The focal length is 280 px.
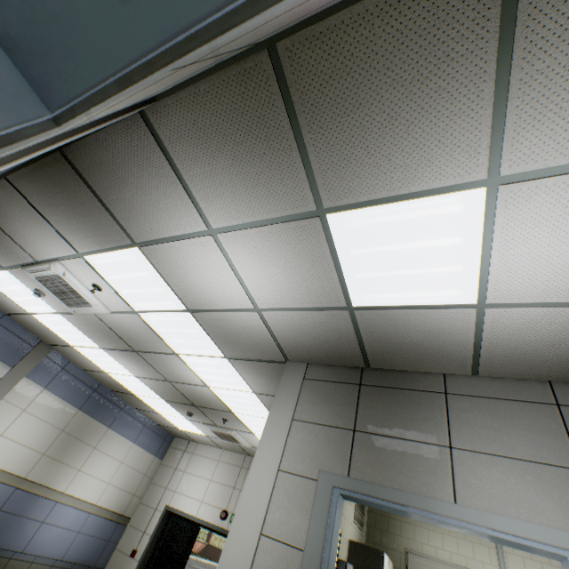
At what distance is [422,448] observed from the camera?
2471mm

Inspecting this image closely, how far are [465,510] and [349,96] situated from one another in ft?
9.45

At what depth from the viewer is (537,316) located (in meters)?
2.09

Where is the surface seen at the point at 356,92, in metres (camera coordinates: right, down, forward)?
(0.38, -1.00, 1.48)

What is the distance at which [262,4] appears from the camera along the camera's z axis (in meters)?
0.45

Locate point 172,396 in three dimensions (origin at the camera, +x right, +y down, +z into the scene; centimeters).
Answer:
(-243, 243, 620)

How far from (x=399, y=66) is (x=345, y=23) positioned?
0.32 m

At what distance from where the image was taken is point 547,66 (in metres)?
1.22

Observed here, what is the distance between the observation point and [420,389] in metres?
2.84

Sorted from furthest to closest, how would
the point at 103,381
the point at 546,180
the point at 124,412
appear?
1. the point at 124,412
2. the point at 103,381
3. the point at 546,180

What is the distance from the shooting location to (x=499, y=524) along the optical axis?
1.97 meters

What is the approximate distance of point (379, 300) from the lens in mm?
2449

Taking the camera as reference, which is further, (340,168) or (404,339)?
(404,339)

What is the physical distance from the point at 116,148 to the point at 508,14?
2.42 meters

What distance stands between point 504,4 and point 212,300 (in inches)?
118

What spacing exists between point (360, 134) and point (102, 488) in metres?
9.67

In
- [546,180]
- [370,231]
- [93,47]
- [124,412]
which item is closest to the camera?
[93,47]

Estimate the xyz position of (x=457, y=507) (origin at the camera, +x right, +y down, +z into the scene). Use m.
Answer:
(1.28, 1.65, 2.11)

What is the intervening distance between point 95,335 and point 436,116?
18.9 feet

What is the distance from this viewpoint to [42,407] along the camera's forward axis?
20.4 feet

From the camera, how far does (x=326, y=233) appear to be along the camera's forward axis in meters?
2.15

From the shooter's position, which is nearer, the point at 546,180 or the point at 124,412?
the point at 546,180
